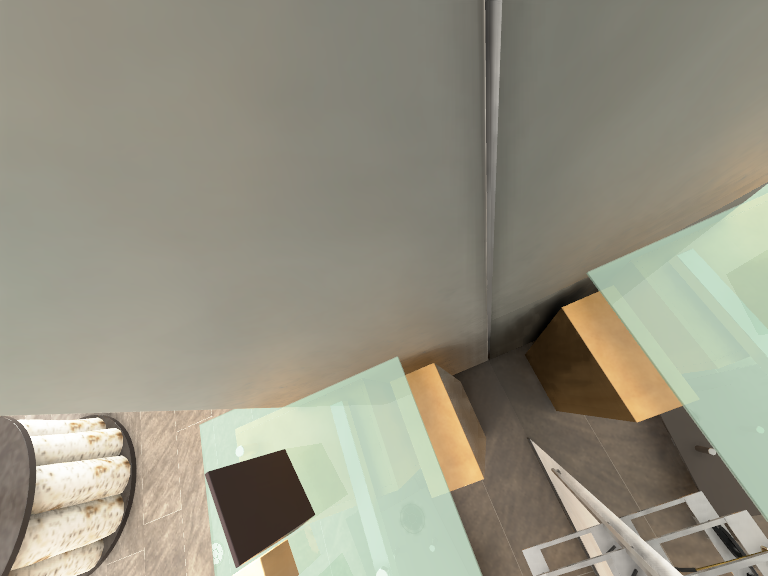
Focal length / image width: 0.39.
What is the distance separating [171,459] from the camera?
2.128m

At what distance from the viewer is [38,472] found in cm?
175.9

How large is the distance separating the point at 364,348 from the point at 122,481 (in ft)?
8.075

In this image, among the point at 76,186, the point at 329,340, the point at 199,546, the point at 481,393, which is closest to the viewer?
the point at 76,186

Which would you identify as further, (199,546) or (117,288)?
(199,546)

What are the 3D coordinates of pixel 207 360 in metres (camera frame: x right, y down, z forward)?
(-0.256, 0.105, 0.464)

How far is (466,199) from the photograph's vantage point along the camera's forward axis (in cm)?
34.0

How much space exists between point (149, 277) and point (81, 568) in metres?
2.868

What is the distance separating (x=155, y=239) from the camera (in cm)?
24.1

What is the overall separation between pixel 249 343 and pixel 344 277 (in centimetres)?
18.7

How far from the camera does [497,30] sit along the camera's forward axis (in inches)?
7.68

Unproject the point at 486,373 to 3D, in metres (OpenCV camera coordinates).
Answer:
(0.554, 0.462, 1.729)

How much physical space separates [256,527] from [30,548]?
2.043 meters

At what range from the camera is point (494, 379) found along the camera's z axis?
1.708m

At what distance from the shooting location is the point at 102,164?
18.2cm

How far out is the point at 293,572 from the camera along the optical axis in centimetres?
76.0

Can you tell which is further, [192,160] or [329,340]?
[329,340]

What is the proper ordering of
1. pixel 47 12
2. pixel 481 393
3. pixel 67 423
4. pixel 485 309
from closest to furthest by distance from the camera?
pixel 47 12 → pixel 485 309 → pixel 481 393 → pixel 67 423

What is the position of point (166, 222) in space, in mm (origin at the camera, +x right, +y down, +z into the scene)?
(-157, -47, 232)

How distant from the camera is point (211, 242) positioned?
0.264 metres

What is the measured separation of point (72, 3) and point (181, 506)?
264.8cm

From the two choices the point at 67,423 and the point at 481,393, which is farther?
the point at 67,423

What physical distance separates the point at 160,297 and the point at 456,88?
0.311 m
